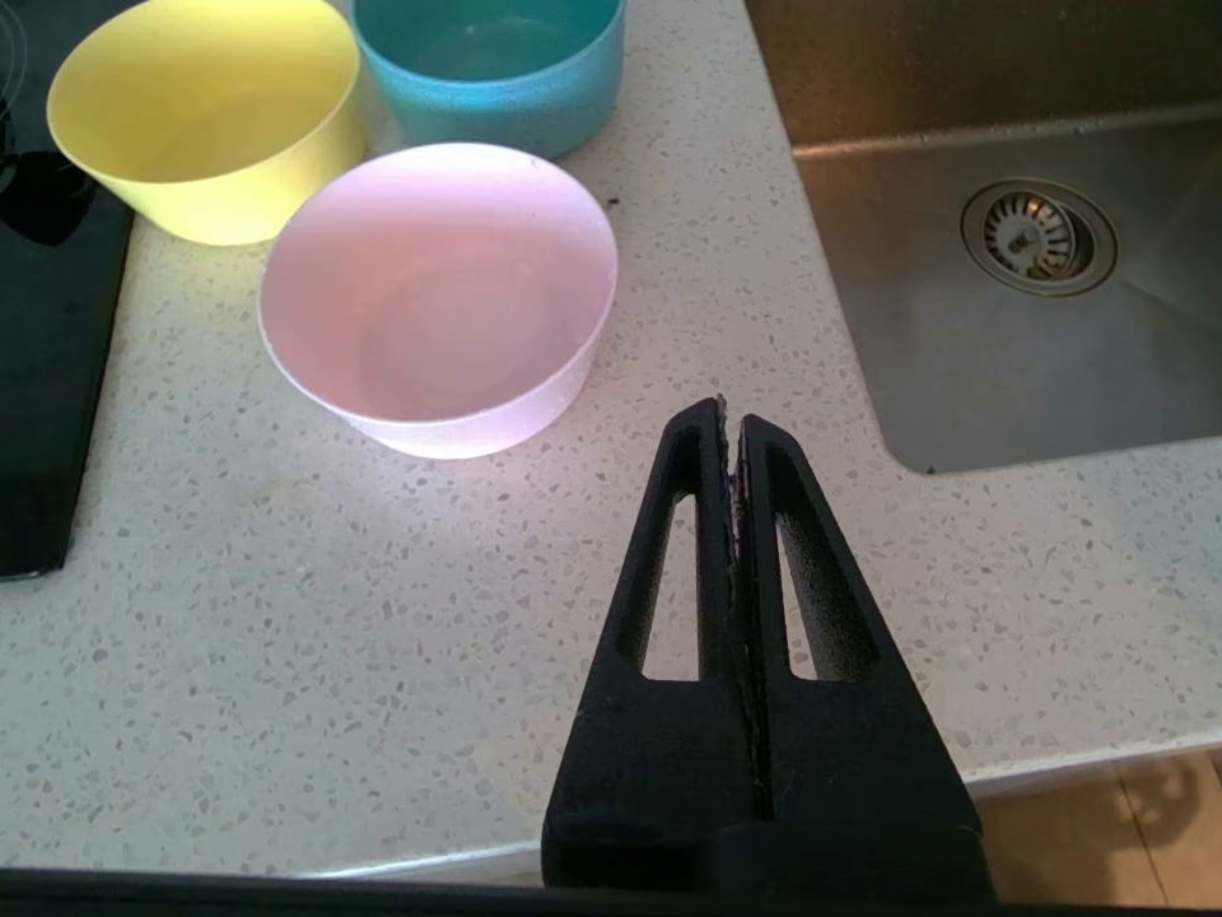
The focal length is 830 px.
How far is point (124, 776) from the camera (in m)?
0.248
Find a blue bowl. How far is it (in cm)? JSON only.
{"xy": [449, 55], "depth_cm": 36.9}
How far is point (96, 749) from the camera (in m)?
0.252
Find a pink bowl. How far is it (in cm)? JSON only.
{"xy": [438, 284], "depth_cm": 31.3}
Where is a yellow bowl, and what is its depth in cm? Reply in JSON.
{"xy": [206, 106], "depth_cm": 36.4}
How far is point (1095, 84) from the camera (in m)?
0.641
